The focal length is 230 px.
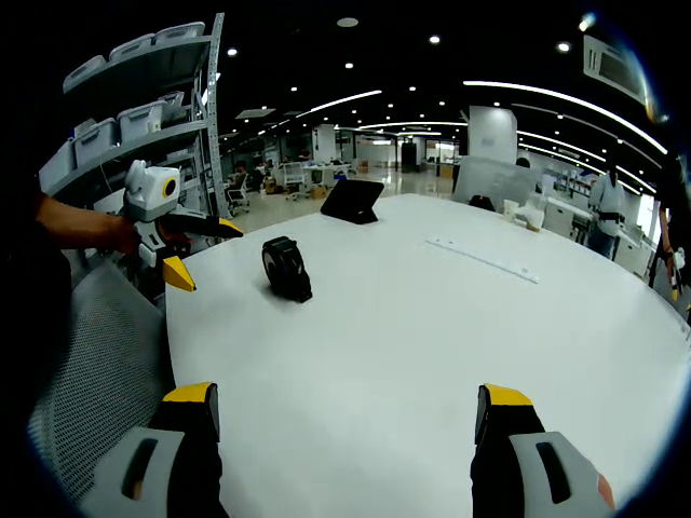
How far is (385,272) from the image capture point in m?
0.41

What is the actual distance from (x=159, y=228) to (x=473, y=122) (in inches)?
230.15

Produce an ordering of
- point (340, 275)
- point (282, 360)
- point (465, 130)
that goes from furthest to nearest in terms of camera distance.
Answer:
1. point (465, 130)
2. point (340, 275)
3. point (282, 360)

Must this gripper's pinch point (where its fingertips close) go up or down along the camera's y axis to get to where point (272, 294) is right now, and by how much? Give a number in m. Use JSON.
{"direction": "up", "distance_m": 0.028}

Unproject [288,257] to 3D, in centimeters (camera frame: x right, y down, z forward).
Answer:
(-8.9, -2.5, 33.0)

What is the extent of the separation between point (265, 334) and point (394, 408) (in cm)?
19.0

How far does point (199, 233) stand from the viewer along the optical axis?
0.27 m

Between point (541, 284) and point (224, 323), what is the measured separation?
1.941ft

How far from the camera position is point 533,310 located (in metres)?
0.29

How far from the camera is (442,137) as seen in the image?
4765 millimetres

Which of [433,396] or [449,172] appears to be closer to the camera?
[433,396]

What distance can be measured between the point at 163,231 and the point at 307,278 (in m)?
0.24

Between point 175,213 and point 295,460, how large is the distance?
13.14 inches

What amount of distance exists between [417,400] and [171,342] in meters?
0.35

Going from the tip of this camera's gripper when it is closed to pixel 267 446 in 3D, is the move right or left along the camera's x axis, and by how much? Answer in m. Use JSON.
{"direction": "left", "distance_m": 0.078}

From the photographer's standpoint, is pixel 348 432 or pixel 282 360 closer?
pixel 348 432

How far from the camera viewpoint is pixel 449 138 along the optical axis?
474.4 centimetres

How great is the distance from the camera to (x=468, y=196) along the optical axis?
1082 millimetres

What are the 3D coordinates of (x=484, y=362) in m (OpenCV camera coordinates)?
(0.161, 0.105, 0.224)

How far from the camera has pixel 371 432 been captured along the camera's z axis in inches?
6.66

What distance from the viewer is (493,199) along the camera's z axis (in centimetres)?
97.5

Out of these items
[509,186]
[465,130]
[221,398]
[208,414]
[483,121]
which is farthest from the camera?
[465,130]

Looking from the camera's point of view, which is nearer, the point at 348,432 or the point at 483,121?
the point at 348,432

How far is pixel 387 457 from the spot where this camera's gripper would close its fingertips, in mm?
100

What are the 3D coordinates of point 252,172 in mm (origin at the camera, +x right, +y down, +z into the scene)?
(-2465, -2593, 5023)

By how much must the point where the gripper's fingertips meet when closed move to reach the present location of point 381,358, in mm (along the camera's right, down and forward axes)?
(33, 34, 120)

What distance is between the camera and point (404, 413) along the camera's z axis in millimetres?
184
